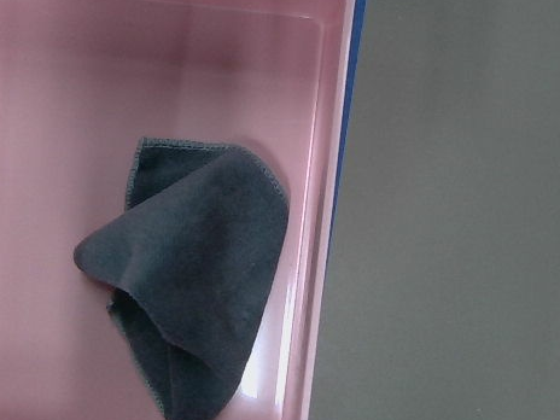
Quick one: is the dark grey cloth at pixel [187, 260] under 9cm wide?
nope

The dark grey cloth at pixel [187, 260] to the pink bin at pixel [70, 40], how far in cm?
16.5cm

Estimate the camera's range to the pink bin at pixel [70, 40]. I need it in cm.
36.3cm

